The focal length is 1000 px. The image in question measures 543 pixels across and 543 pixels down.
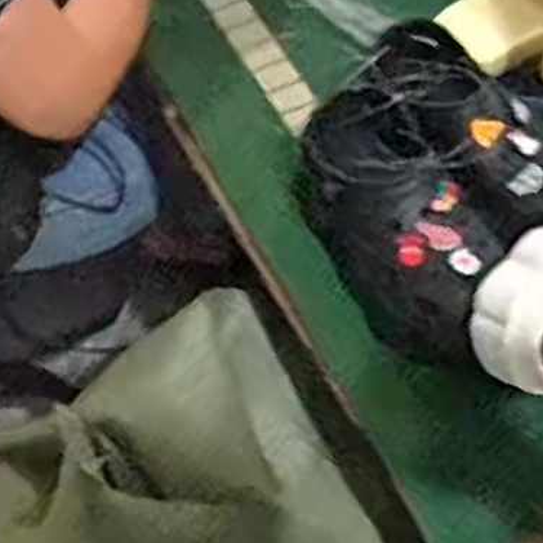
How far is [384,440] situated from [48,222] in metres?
0.481

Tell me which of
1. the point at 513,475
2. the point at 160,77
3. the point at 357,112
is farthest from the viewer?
the point at 160,77

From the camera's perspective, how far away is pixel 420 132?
79.6 cm

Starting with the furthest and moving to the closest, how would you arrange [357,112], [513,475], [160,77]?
[160,77]
[357,112]
[513,475]

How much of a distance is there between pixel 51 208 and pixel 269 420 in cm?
37.0

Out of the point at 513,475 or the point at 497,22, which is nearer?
the point at 513,475

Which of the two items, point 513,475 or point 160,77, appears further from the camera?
point 160,77

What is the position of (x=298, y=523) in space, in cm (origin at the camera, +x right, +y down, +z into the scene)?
(2.1, 20.1, 78.9)

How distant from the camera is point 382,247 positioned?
2.544 feet

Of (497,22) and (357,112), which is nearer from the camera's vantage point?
(357,112)

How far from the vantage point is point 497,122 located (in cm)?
79.7

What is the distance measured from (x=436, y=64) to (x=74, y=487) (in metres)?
0.440

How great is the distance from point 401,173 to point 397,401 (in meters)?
0.175

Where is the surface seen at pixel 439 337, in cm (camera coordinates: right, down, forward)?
(12.7, 5.1, 76.3)

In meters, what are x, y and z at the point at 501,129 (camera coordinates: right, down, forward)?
(0.179, -0.109, 0.796)

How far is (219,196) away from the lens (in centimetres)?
86.9

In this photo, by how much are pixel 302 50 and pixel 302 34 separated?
1.8 cm

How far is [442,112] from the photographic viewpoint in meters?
0.802

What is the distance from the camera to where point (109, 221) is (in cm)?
106.7

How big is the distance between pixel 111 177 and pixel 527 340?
1.737 ft

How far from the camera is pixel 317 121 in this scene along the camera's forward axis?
0.823m

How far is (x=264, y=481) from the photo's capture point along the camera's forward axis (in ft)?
2.601

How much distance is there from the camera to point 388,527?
0.859 meters
